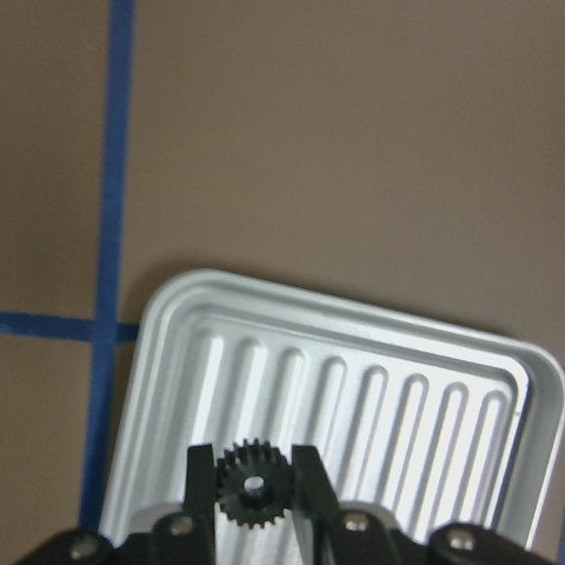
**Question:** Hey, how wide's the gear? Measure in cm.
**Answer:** 1.8 cm

